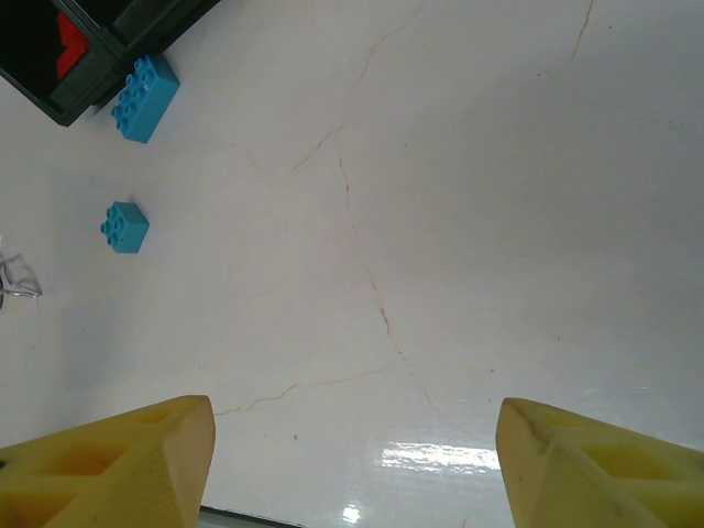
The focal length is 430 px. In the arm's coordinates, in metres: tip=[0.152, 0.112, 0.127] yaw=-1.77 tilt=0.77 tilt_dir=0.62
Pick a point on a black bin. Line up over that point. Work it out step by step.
Black bin: at (121, 33)
Going straight down, the gripper lands at: (509, 346)
Gap right in the image ≈ -0.265 m
Gap up in the image ≈ 0.208 m
Image right, in the arm's axes = (cos(yaw), sin(yaw)) = (cos(-1.77), sin(-1.77)) = (-0.198, -0.980)
Image up, in the arm's axes = (-sin(yaw), cos(yaw)) = (0.980, -0.198)
Move = gap right × image right + gap up × image up = -0.265 × (-0.198, -0.980) + 0.208 × (0.980, -0.198) = (0.256, 0.219) m
Goal = tip + move = (0.152, 0.112) + (0.256, 0.219) = (0.408, 0.331) m
Distance to move = √(0.256² + 0.219²) = 0.337 m
Lined up to begin with (within 0.02 m)? 0.337 ≥ 0.02, so no
